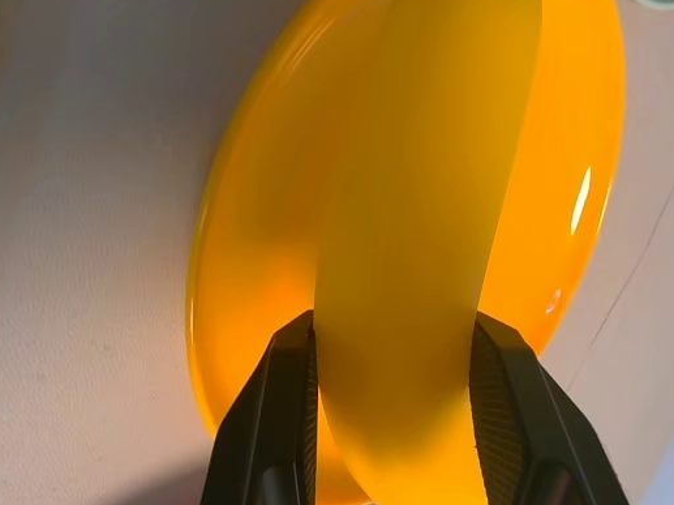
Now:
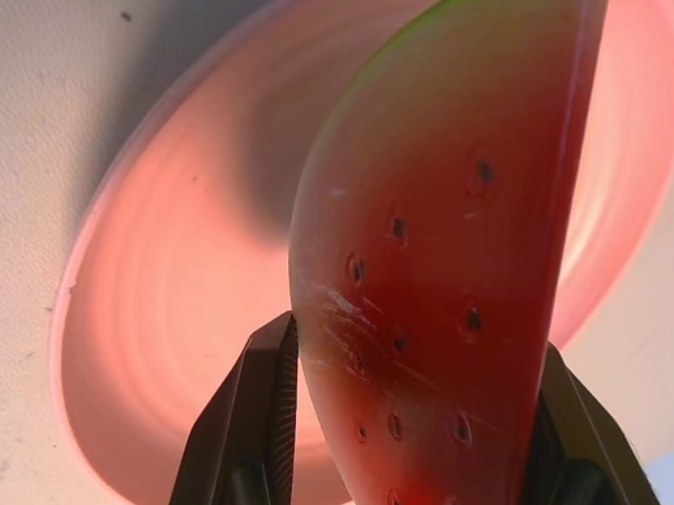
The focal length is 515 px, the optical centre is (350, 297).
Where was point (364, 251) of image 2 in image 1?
moved
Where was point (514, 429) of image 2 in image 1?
moved
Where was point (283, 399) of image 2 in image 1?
on the gripper
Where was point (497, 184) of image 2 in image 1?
out of view
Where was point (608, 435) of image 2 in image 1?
on the gripper
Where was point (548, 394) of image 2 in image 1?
on the gripper
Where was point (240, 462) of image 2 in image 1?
on the gripper
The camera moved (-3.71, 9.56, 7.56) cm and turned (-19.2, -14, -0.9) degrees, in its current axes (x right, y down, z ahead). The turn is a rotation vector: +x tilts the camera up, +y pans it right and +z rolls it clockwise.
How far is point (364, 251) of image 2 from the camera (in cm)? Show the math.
Match in image 1: it moved, so can't triangulate
Estimated depth ~ 9.5 cm
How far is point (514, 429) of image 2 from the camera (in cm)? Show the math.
Match in image 1: it moved, so can't triangulate
Estimated depth ~ 8.1 cm
